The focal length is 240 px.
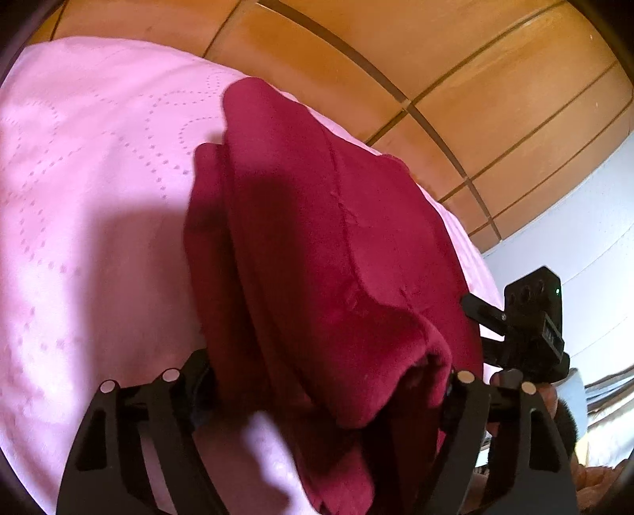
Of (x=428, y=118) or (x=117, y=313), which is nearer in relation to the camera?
(x=117, y=313)

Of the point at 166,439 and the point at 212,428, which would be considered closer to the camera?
the point at 166,439

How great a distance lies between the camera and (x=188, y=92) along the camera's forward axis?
0.567 ft

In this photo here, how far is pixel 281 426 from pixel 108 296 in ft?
0.33

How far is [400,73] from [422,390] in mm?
515

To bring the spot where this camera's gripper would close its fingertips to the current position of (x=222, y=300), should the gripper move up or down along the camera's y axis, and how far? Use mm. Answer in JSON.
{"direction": "up", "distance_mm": 21}

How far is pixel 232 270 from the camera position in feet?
0.36

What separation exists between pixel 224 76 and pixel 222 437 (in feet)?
1.19

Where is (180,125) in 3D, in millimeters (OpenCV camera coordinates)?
(-111, -117, 152)

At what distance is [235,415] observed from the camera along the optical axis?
91 mm

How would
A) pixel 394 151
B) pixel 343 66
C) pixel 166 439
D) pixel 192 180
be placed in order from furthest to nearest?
pixel 394 151 → pixel 343 66 → pixel 192 180 → pixel 166 439

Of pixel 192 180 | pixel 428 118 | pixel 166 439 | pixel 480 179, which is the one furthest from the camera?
pixel 480 179

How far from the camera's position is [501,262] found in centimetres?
108.0

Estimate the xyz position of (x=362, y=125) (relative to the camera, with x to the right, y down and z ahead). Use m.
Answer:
(0.096, -0.306, 0.452)

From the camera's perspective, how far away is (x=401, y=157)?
1.805 feet

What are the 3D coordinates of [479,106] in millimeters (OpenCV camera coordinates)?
(404, -405, 409)

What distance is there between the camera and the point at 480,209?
2.659 feet

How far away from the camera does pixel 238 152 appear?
0.329 ft

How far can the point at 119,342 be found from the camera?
73 millimetres

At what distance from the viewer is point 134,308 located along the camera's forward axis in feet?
0.28

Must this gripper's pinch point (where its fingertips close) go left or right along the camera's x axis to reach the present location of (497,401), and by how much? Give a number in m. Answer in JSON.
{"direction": "right", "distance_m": 0.065}

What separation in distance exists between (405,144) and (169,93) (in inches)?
20.62

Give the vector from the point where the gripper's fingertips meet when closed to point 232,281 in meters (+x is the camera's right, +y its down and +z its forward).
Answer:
(-0.039, -0.029, -0.022)

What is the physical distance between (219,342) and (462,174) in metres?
0.80

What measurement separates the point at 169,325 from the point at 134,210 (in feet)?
0.21

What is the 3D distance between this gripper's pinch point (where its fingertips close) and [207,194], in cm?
10.2
